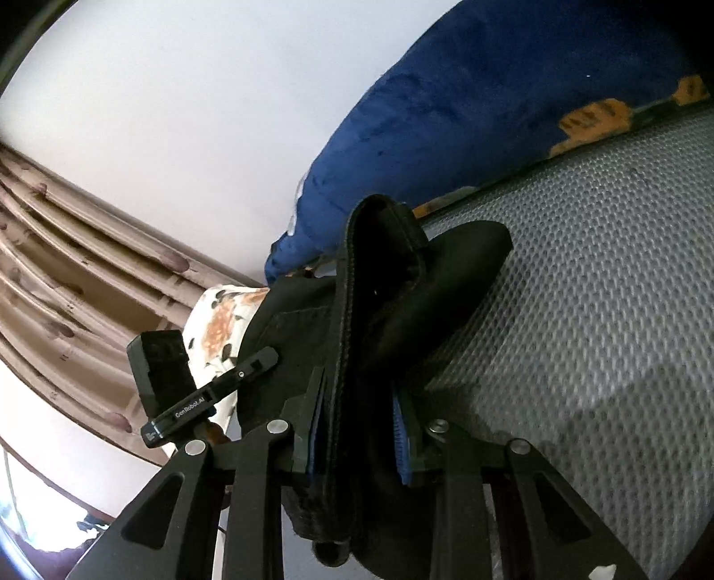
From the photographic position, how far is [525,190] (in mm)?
165

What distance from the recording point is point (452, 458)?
0.061 metres

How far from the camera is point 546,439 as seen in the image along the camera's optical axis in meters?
0.092

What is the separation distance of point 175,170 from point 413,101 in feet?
1.880

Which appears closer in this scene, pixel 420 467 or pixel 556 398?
pixel 420 467

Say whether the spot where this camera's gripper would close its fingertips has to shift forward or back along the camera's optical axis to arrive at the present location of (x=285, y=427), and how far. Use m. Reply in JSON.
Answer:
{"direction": "back", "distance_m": 0.052}

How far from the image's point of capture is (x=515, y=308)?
0.141m

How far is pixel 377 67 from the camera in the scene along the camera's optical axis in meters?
0.197

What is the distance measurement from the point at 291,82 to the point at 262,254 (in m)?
0.577

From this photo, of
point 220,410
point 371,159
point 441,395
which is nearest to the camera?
point 441,395

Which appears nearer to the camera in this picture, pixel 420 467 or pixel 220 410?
pixel 420 467

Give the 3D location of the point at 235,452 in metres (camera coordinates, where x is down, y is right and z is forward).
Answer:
(0.045, -0.036, 0.068)

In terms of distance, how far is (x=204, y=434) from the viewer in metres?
0.223

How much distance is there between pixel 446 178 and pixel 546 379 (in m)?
0.153

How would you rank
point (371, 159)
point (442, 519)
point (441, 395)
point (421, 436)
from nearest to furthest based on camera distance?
point (442, 519), point (421, 436), point (441, 395), point (371, 159)

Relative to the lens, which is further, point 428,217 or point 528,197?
point 428,217

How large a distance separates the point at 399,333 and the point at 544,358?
0.264ft

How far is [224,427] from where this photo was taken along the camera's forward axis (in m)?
0.591

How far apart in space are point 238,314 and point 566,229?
0.705 m

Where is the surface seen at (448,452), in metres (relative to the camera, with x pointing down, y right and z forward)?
(0.041, 0.025, 0.064)

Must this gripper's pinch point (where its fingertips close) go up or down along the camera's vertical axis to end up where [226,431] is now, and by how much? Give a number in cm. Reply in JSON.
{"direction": "down", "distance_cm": 29.4}

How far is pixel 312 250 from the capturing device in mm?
371

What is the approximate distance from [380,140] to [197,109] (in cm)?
33.8

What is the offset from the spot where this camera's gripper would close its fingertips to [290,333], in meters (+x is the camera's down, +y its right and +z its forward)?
(-0.007, -0.060, 0.114)

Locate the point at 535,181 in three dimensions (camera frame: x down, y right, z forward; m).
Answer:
(-0.089, 0.134, 0.158)

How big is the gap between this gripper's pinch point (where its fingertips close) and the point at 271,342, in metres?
0.150

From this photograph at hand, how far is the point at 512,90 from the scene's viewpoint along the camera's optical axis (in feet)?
0.350
